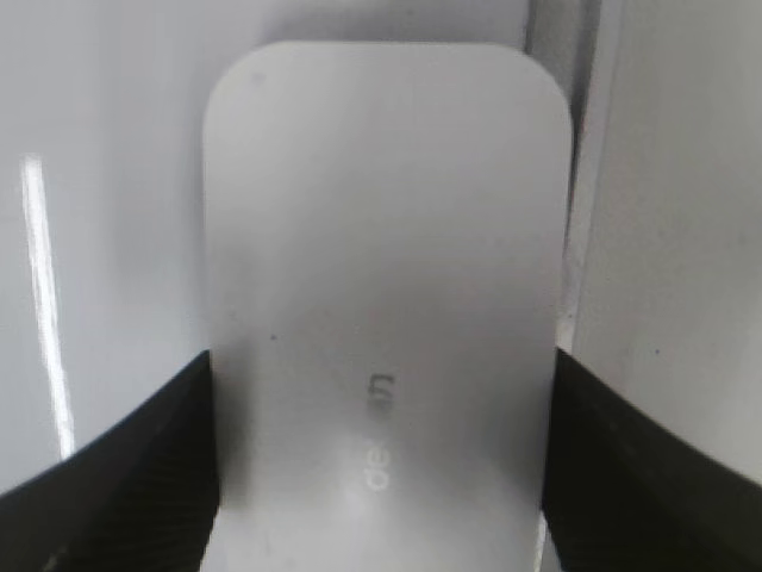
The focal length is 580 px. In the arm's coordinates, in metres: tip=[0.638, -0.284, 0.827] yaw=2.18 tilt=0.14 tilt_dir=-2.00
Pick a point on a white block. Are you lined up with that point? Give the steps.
White block: at (383, 310)
Where the gripper would land: (378, 387)
Gap right in the picture ≈ 0.002 m
Gap up in the picture ≈ 0.024 m
Picture right, in the arm's axes = (cos(yaw), sin(yaw)) = (cos(2.18), sin(2.18)) = (-0.572, 0.820)
Picture up, in the arm's axes = (-sin(yaw), cos(yaw)) = (-0.820, -0.572)
Move = gap right · picture right + gap up · picture up = 0.002 · (-0.572, 0.820) + 0.024 · (-0.820, -0.572) = (-0.021, -0.012) m
Target = tip + move = (0.638, -0.284) + (-0.021, -0.012) = (0.617, -0.296) m
Distance to move = √((-0.021)² + (-0.012)²) = 0.024 m
Lined up (within 0.02 m)? 0.024 ≥ 0.02, so no
